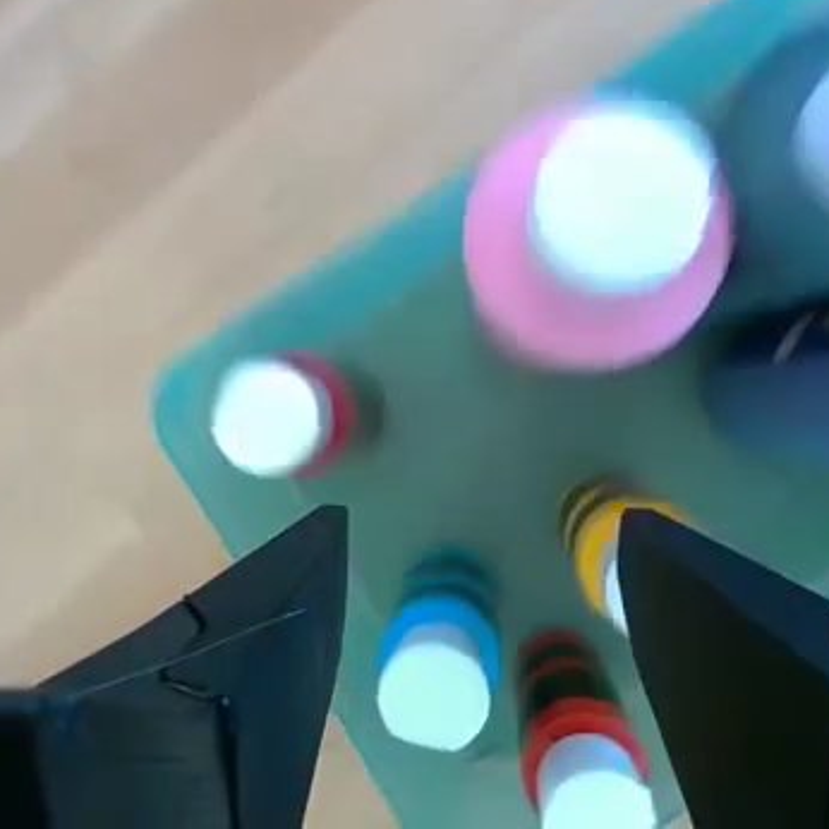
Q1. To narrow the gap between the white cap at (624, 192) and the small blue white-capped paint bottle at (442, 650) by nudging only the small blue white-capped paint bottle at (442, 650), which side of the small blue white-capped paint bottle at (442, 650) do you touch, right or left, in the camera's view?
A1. Left.

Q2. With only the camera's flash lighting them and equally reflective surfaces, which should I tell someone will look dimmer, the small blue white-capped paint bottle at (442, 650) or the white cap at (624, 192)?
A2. The small blue white-capped paint bottle.

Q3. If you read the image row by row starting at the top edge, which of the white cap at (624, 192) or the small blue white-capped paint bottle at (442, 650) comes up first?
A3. The white cap.

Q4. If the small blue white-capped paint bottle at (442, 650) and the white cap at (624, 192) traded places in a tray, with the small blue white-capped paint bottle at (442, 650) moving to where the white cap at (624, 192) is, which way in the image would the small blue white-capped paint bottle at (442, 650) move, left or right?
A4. Right.

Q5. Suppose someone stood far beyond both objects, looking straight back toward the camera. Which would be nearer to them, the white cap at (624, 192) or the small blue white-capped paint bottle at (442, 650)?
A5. The small blue white-capped paint bottle.

